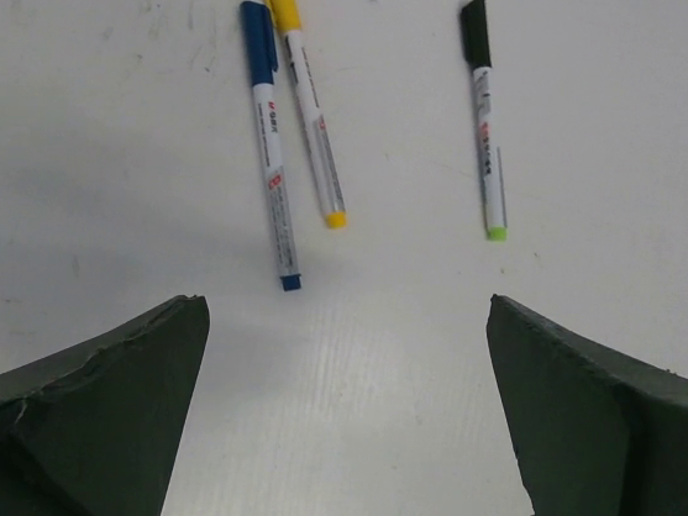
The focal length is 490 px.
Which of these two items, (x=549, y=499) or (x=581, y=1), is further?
(x=581, y=1)

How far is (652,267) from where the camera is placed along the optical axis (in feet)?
1.074

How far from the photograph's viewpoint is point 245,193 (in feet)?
0.758

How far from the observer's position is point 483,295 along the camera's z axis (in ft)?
0.907

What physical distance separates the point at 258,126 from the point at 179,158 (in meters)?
0.040

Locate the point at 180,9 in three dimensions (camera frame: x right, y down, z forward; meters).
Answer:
(-0.077, -0.117, 0.224)

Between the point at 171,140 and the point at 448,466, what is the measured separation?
219 millimetres

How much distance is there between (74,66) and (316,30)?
116 millimetres

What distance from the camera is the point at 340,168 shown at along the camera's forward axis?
9.82 inches

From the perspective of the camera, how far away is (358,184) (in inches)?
9.94

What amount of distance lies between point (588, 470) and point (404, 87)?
0.223 meters

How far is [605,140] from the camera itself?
31.8 cm

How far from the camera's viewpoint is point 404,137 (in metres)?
0.264

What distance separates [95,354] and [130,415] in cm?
1.5

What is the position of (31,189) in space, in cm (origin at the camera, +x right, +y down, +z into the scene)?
(-13.0, -2.9, 19.9)

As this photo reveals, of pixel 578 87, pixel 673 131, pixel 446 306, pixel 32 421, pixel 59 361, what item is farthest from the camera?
pixel 673 131

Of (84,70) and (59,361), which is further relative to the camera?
(84,70)

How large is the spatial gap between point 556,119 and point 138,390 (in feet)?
0.957

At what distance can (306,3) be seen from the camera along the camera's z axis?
24.7 centimetres

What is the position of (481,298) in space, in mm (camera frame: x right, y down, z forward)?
(78, 23, 276)

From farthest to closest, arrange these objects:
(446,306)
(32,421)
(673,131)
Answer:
1. (673,131)
2. (446,306)
3. (32,421)

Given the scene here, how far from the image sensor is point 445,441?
10.36 inches

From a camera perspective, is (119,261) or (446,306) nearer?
(119,261)
